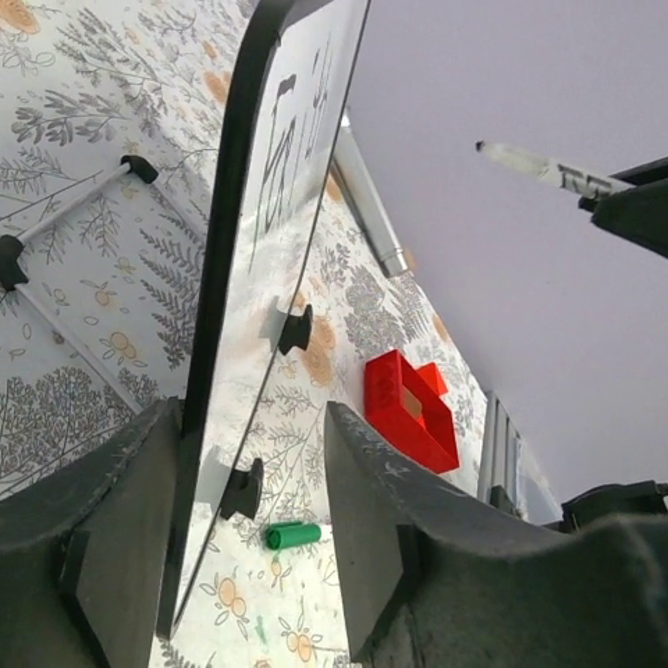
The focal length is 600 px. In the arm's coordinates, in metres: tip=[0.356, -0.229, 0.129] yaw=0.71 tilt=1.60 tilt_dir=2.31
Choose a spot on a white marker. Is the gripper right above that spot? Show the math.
White marker: pixel (543, 167)
Going straight down, the gripper lands at: (216, 432)
Gap right in the image: about 0.088 m
Gap up in the image: about 0.133 m
Image right, in the arm's axes = (cos(yaw), sin(yaw)) = (cos(0.71), sin(0.71)) = (0.758, 0.652)
Image up, in the arm's axes = (-sin(yaw), cos(yaw)) = (-0.652, 0.758)
Move = gap right * image right + gap up * image up = 0.088 * (0.758, 0.652) + 0.133 * (-0.652, 0.758) = (-0.020, 0.158) m
Goal = tip + move = (0.356, -0.229) + (-0.020, 0.158) = (0.336, -0.071) m
Length of the move = sqrt((-0.020)^2 + 0.158^2) = 0.159 m
Lined up (within 0.02 m)? 0.159 >= 0.02, so no
